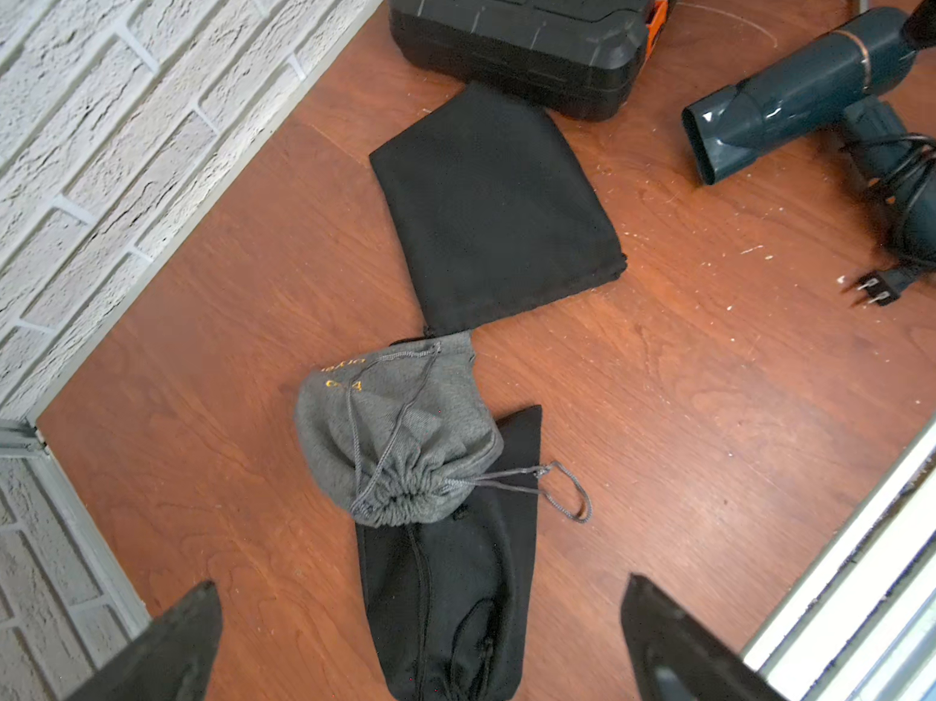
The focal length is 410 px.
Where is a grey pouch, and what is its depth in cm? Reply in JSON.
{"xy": [393, 427], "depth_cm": 26.7}
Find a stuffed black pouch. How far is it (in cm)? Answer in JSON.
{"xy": [443, 590], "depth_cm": 30.6}
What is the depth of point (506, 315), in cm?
41.4
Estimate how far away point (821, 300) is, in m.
0.36
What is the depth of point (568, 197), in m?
0.42
